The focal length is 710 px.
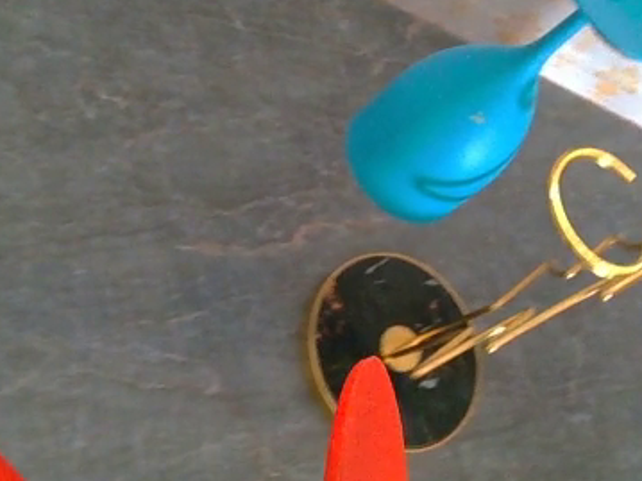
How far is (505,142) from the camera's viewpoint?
36.4 centimetres

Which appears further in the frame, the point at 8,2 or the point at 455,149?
the point at 8,2

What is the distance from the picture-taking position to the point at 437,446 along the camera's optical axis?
520mm

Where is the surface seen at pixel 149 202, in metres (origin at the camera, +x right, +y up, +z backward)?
(-0.121, 0.026, -0.499)

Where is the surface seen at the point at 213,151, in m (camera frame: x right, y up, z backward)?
(-0.081, 0.067, -0.541)

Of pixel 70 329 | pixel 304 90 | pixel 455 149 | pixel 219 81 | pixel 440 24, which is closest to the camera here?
pixel 455 149

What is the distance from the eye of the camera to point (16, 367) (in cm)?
41.9

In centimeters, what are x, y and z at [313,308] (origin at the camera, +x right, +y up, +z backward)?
(-0.5, -5.0, -51.2)

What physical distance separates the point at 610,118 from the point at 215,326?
56.3cm

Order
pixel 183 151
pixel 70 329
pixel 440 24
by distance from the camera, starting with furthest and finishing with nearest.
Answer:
pixel 440 24 → pixel 183 151 → pixel 70 329

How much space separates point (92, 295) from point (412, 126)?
234mm

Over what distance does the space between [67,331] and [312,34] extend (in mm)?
343

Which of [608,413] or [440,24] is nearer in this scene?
[608,413]

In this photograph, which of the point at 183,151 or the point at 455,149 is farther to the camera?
the point at 183,151

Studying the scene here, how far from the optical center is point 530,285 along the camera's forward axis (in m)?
0.66

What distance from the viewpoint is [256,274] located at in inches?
20.50

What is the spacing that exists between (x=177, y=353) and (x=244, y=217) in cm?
11.9

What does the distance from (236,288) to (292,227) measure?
7.3 cm

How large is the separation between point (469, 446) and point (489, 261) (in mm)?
172

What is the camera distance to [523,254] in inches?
26.24

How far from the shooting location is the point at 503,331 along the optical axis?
0.37 metres

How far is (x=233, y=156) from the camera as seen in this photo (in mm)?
548

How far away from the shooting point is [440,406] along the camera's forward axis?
533 mm
